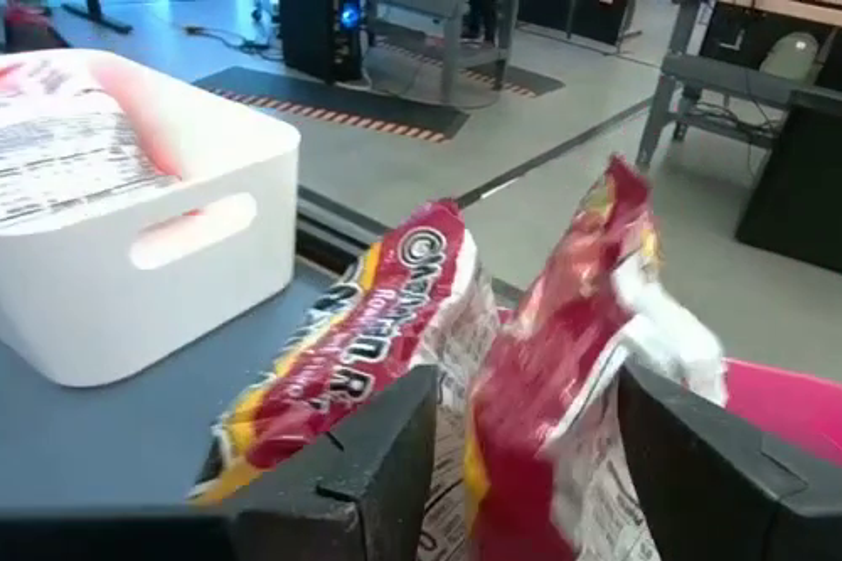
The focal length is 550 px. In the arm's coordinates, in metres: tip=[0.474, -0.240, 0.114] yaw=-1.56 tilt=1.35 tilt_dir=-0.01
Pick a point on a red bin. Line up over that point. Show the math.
Red bin: pixel (797, 420)
Going straight down, the gripper lands at: (537, 406)
Offset right in the picture ≈ 0.102 m
Offset up in the picture ≈ 0.053 m (measured in the arm's xy plane; from this camera angle, the point appears below the landing spot)
Picture right, in the arm's axes = (cos(yaw), sin(yaw)) = (cos(-1.56), sin(-1.56)) = (0.011, -1.000)
Picture up, in the arm's axes = (-sin(yaw), cos(yaw)) = (1.000, 0.011)
Move = offset right × picture right + offset up × picture up = 0.102 × (0.011, -1.000) + 0.053 × (1.000, 0.011) = (0.054, -0.101) m
Goal = tip + move = (0.474, -0.240) + (0.054, -0.101) = (0.528, -0.341) m
Distance to move = √(0.054² + (-0.101)²) = 0.115 m
Lined up before moving (within 0.02 m)? 0.115 ≥ 0.02, so no
